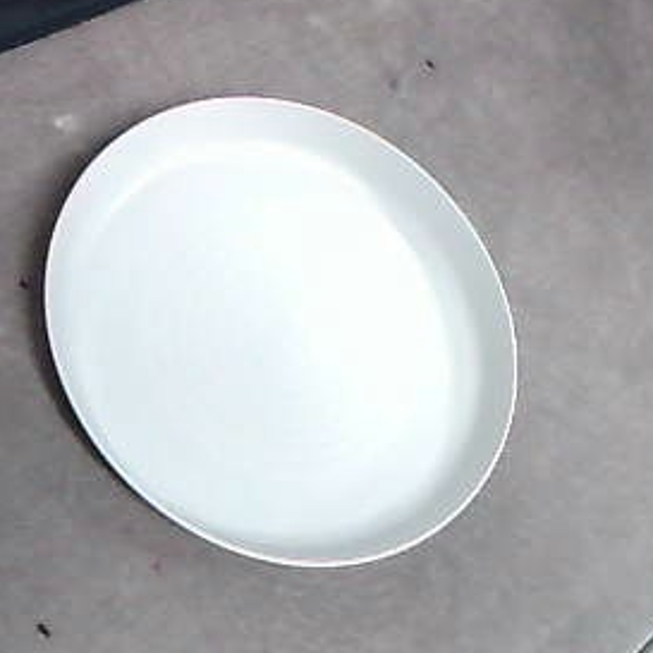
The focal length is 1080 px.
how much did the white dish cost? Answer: can't tell from a photo
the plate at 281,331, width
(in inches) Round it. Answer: 7
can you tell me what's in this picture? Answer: a plain white round dish with a raised rim sits on a greyish-brown surface with a few small dark specks, and there's something dark in the top left corner.
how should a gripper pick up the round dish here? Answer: pinch it gently by the raised rim and keep it level as you lift.
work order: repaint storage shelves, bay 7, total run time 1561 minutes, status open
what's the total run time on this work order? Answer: 1561 minutes
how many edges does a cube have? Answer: twelve edges
